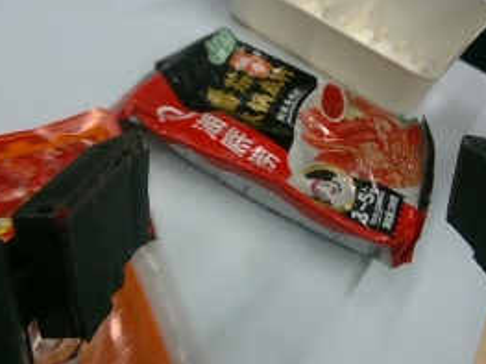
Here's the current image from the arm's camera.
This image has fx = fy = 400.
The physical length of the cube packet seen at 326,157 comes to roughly 196 mm.
